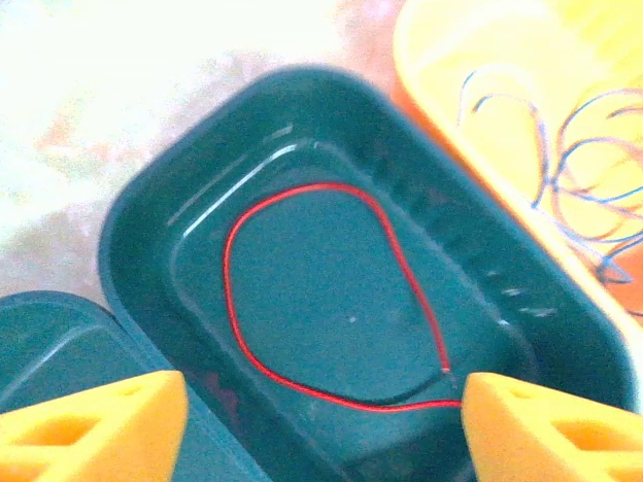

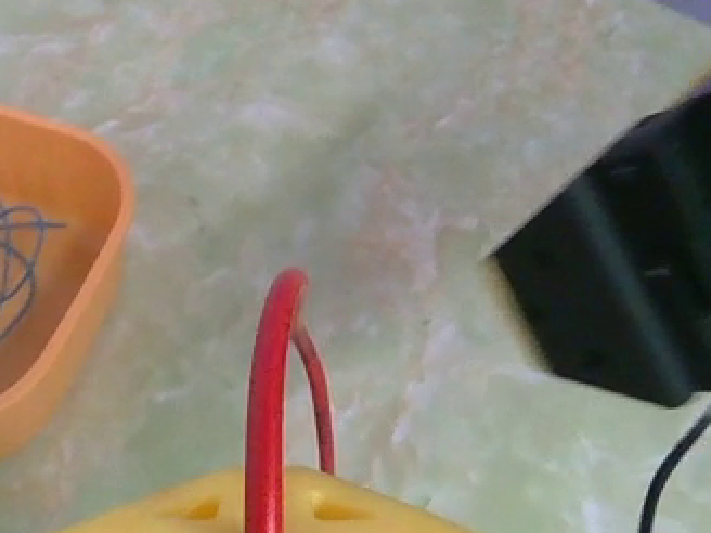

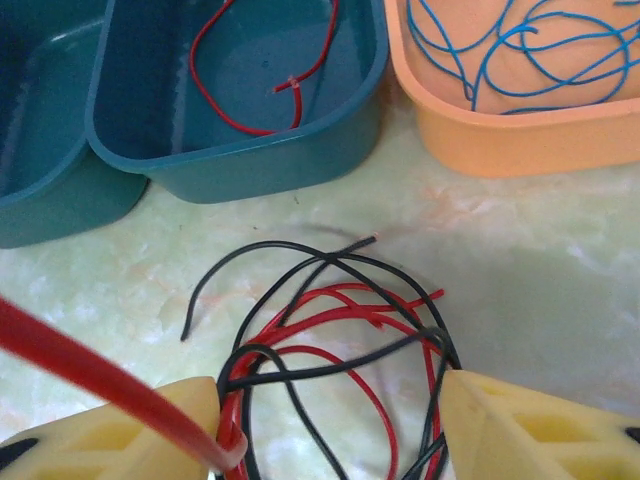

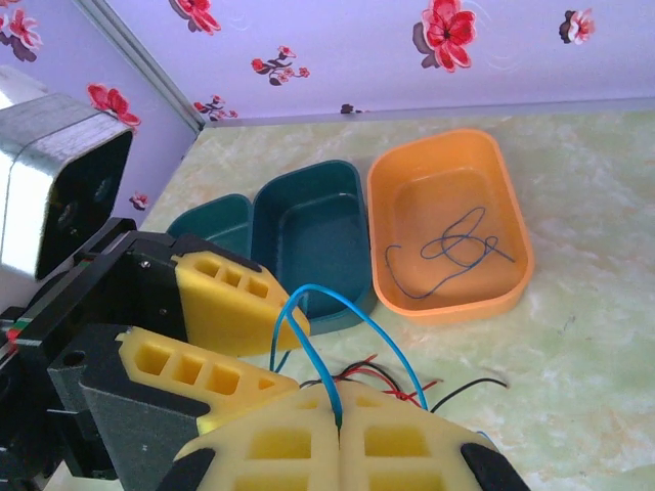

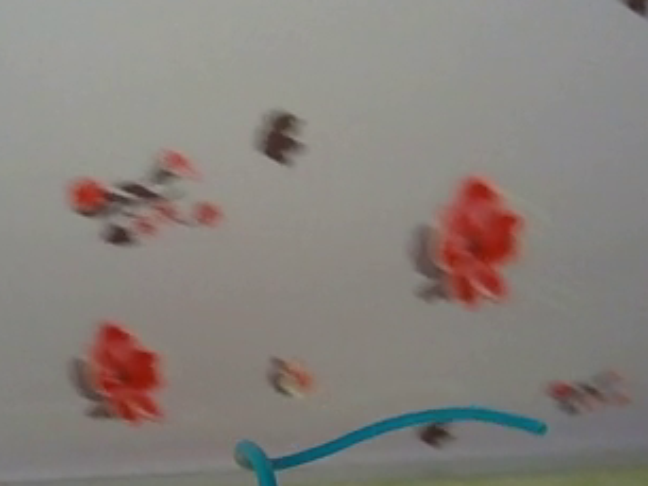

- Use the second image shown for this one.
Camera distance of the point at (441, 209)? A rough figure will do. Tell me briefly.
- The point at (441, 209) sits about 48 centimeters away.
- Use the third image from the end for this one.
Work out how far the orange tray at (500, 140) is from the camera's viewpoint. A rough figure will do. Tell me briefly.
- Maybe 16 centimeters.
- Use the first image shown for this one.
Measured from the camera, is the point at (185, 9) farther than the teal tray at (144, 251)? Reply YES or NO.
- YES.
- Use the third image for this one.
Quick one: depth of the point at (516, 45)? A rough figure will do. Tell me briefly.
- The camera is 23 centimeters from the point at (516, 45).
